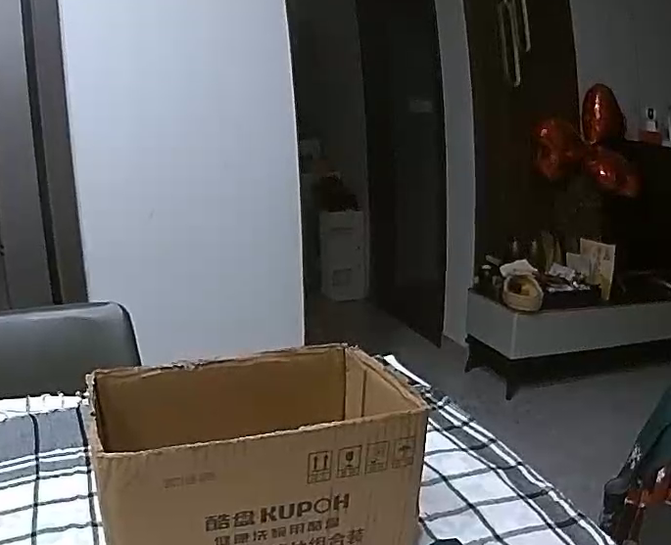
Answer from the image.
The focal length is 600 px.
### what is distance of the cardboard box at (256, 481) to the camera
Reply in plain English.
The distance between the lens and the cardboard box at (256, 481) is 0.37 m.

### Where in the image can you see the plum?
I can't find the plum in this picture.

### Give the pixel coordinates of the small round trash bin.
There isn't a small round trash bin in this view.

